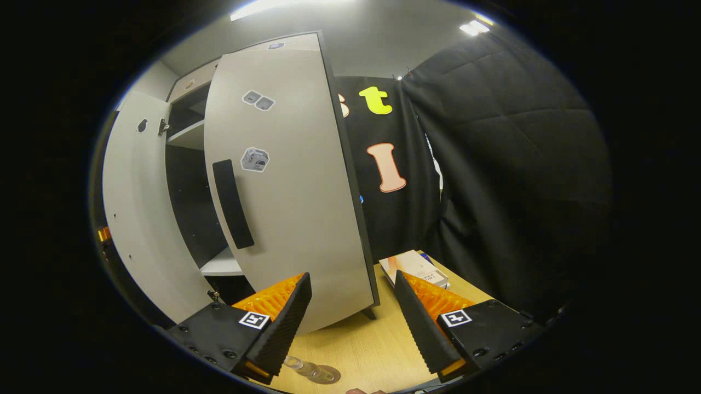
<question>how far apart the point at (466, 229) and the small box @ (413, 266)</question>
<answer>~0.446 m</answer>
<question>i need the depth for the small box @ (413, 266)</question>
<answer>~0.588 m</answer>
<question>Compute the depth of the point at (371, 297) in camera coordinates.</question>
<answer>~0.397 m</answer>
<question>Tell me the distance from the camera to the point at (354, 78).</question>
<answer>~0.893 m</answer>
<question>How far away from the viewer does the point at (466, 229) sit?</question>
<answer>~0.779 m</answer>
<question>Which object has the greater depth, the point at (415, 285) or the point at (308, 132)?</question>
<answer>the point at (308, 132)</answer>
